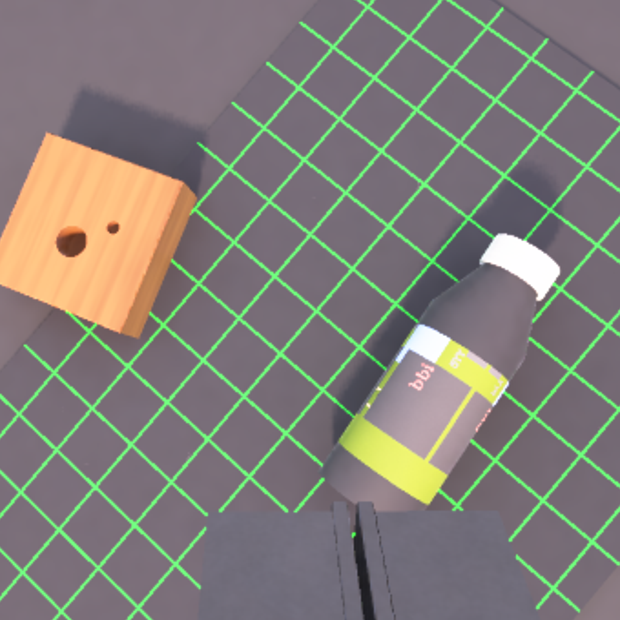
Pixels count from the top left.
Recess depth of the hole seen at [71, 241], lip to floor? 14 mm
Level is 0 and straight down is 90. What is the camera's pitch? 80°
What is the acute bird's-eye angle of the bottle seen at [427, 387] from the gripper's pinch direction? 56°
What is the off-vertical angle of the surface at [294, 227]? 90°
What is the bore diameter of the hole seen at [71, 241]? 15 mm
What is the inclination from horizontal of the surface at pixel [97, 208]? 0°
